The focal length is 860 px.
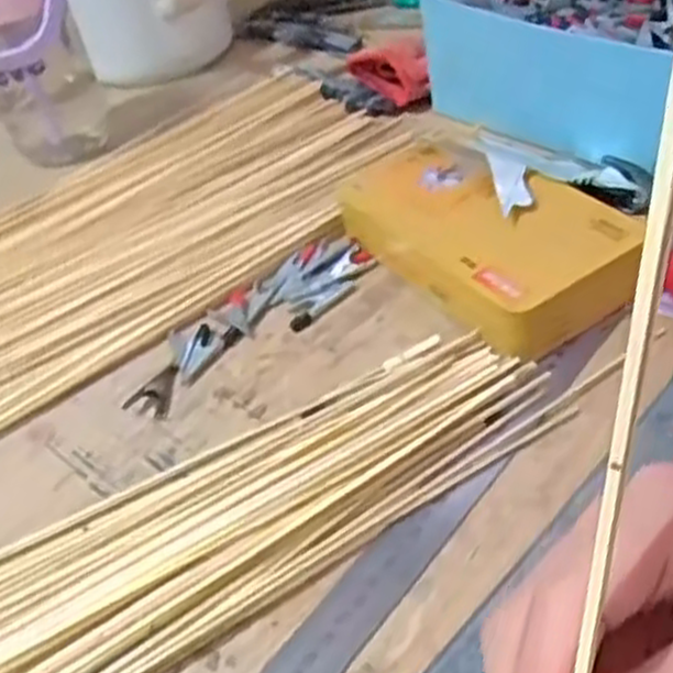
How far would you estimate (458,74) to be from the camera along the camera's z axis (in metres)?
0.644

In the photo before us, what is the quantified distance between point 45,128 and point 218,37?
0.650 ft

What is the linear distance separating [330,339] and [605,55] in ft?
0.815

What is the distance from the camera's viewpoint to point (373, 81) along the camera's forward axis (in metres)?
0.713

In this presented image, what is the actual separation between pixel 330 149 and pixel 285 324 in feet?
0.603

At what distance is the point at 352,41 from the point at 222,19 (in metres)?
0.128

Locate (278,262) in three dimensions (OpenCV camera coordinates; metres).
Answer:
(-0.036, -0.048, 0.555)

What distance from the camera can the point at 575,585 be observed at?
0.664ft

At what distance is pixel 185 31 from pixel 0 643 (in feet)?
1.885

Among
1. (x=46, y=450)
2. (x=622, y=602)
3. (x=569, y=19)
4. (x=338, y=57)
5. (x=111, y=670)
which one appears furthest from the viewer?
(x=338, y=57)

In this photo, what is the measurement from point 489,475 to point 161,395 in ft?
0.625

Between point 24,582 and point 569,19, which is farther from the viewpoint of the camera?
point 569,19

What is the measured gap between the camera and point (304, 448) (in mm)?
425

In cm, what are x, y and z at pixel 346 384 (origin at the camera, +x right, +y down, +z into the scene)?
(0.6, 2.5, 45.9)

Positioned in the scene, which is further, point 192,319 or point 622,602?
point 192,319

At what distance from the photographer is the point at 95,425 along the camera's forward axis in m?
0.485

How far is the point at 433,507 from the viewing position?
397 millimetres

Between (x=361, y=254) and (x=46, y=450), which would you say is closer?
(x=46, y=450)

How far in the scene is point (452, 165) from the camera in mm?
537

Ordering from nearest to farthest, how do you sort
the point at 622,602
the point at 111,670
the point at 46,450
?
the point at 622,602 < the point at 111,670 < the point at 46,450

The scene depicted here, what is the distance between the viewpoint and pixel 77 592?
38.9 centimetres

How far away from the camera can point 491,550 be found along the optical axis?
37.9cm

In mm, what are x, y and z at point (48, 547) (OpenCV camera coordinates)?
(-126, 93, 410)
